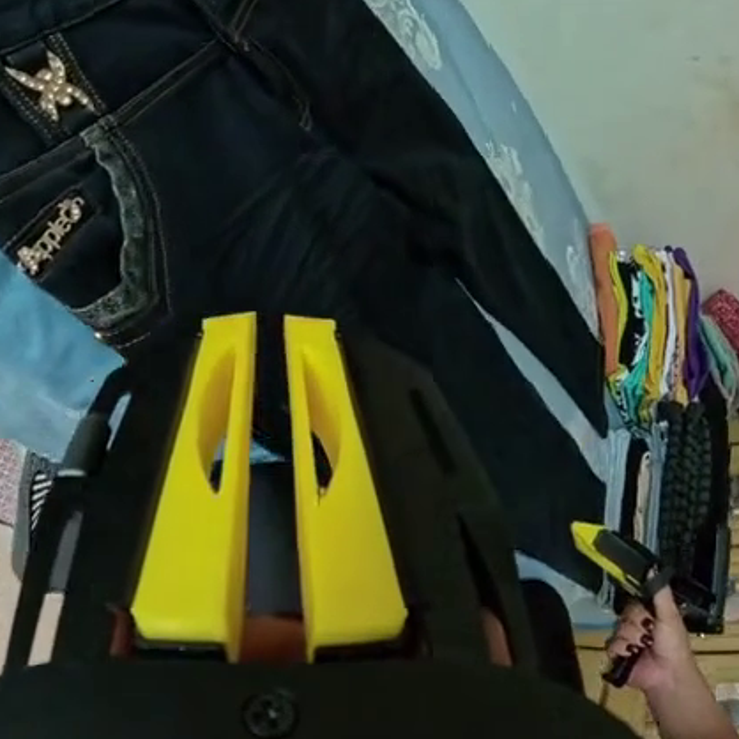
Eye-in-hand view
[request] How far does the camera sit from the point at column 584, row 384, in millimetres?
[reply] ~1003 mm.
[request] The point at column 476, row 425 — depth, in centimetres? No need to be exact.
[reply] ~58 cm.
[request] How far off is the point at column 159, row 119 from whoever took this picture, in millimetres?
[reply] ~276 mm.
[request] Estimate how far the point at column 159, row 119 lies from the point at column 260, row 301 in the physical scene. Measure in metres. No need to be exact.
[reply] ~0.14 m.
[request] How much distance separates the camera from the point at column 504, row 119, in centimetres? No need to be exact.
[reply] ~93 cm.
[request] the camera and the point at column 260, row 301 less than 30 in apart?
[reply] Yes.
